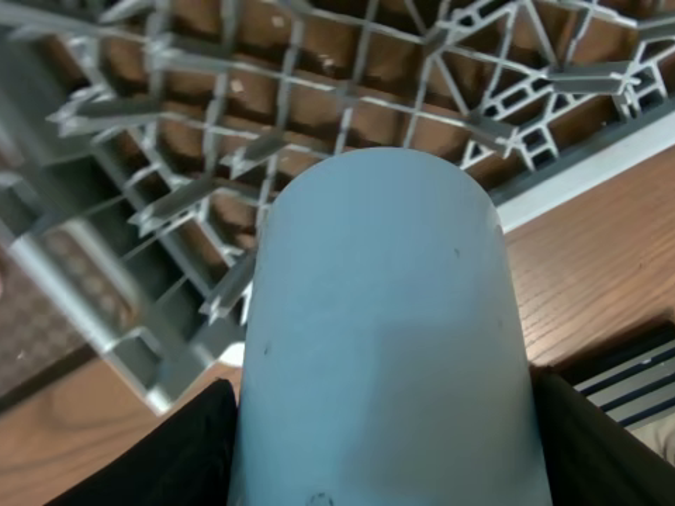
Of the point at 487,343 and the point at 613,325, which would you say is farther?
the point at 613,325

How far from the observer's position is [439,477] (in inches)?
2.69

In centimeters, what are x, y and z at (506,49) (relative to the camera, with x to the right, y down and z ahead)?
(9.6, -11.5, 24.8)

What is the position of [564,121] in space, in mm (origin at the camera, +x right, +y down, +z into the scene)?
(135, -78, 259)

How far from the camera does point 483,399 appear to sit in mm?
76

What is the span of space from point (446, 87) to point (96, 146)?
0.700 feet

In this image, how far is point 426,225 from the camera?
0.093 m

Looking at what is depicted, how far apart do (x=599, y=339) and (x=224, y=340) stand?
0.263m

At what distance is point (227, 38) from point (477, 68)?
14.5 centimetres

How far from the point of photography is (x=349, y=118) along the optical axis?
27.8 centimetres

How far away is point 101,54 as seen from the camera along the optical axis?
0.907ft

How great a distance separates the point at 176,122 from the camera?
0.287 metres

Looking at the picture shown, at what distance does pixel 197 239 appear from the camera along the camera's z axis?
0.310 meters

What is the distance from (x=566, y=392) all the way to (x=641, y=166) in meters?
0.256

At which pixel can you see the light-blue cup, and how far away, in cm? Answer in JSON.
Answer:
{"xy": [388, 269], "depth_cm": 8.6}

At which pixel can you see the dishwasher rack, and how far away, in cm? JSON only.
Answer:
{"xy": [395, 85], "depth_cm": 26.8}

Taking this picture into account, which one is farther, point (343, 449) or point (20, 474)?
point (20, 474)

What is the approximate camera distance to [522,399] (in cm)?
8.3

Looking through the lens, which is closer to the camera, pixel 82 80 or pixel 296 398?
pixel 296 398
